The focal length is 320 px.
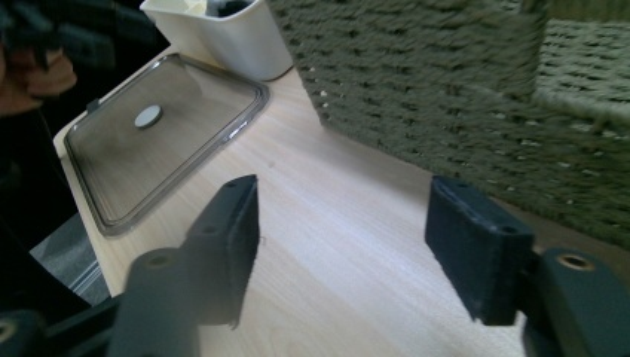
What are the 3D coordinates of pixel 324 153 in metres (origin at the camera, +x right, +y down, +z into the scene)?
(0.008, -0.017, 0.243)

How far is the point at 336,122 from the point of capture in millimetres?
240

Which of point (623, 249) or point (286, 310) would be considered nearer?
point (623, 249)

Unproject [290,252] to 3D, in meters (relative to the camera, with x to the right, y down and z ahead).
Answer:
(-0.015, 0.047, 0.200)

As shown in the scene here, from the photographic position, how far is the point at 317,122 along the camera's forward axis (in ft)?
0.883

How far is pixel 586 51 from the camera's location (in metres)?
0.208

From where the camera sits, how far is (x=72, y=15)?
0.295m

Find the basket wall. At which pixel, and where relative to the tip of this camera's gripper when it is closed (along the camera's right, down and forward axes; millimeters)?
(462,82), offset (54, -46, 22)

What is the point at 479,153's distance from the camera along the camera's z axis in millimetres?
158

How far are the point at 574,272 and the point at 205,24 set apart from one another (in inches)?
13.64

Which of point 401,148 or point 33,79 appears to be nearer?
point 401,148

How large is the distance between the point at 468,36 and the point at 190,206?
0.228 metres

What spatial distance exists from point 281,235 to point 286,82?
0.178m

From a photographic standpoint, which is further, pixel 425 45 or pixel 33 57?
pixel 33 57

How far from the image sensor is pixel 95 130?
16.96 inches

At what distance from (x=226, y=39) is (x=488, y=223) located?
1.005 ft

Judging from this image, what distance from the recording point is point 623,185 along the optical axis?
0.117m

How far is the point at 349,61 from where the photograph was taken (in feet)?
0.585
